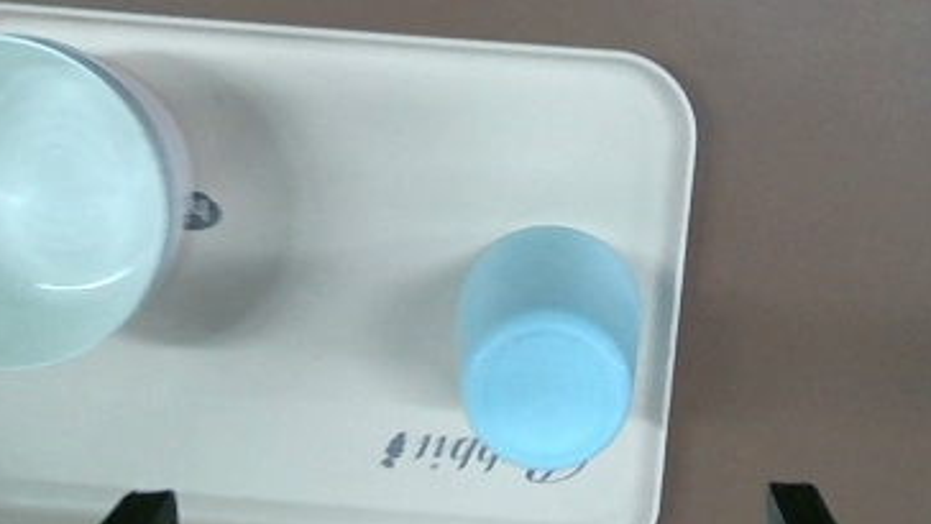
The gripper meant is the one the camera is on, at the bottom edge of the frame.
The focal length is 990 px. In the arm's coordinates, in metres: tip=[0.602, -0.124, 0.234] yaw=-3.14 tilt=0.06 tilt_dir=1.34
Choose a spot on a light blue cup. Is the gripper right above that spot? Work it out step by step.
Light blue cup: at (546, 300)
Where the gripper would land: (522, 202)
Offset right in the picture ≈ 0.009 m
Offset up in the picture ≈ -0.019 m
Picture right, in the arm's axes = (cos(yaw), sin(yaw)) = (cos(-3.14), sin(-3.14)) = (-1.000, -0.002)
Picture up, in the arm's axes = (-sin(yaw), cos(yaw)) = (0.002, -1.000)
Move = offset right × picture right + offset up × picture up = 0.009 × (-1.000, -0.002) + (-0.019) × (0.002, -1.000) = (-0.009, 0.019) m
Goal = tip + move = (0.602, -0.124) + (-0.009, 0.019) = (0.593, -0.105) m
Length of the move = √((-0.009)² + 0.019²) = 0.021 m
Lined up (within 0.02 m)? 0.021 ≥ 0.02, so no
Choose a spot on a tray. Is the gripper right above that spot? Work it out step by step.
Tray: at (280, 389)
Where the gripper would land: (522, 202)
Offset right in the picture ≈ -0.102 m
Offset up in the picture ≈ -0.078 m
Picture right, in the arm's axes = (cos(yaw), sin(yaw)) = (cos(-3.14), sin(-3.14)) = (-1.000, -0.002)
Picture up, in the arm's axes = (-sin(yaw), cos(yaw)) = (0.002, -1.000)
Move = offset right × picture right + offset up × picture up = -0.102 × (-1.000, -0.002) + (-0.078) × (0.002, -1.000) = (0.102, 0.078) m
Goal = tip + move = (0.602, -0.124) + (0.102, 0.078) = (0.704, -0.046) m
Length of the move = √(0.102² + 0.078²) = 0.128 m
Lined up (within 0.02 m)? 0.128 ≥ 0.02, so no
